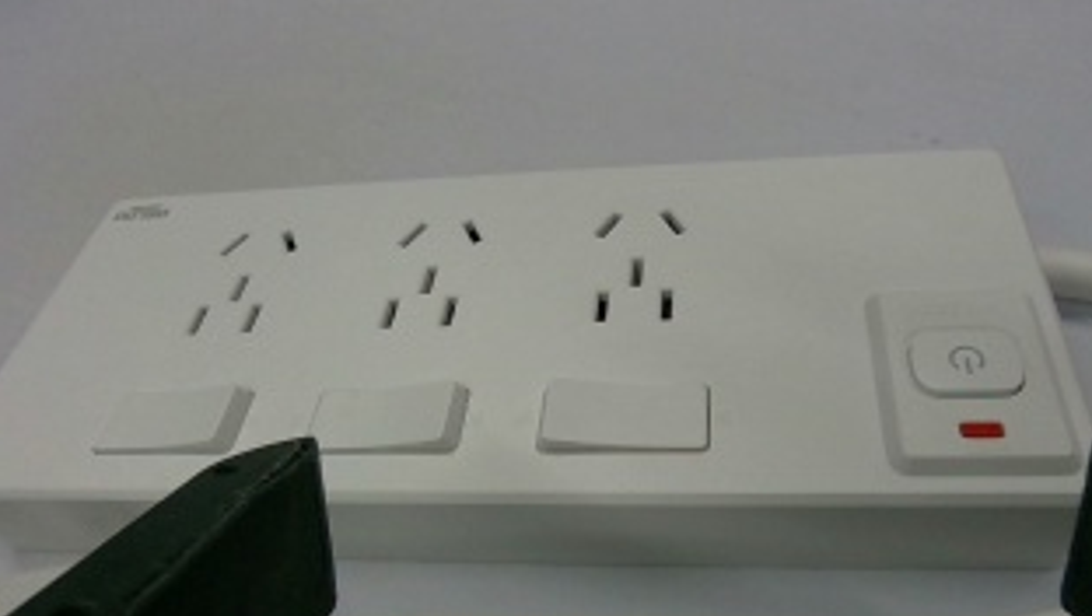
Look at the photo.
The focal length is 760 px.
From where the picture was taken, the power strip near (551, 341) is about 14.5 centimetres away.
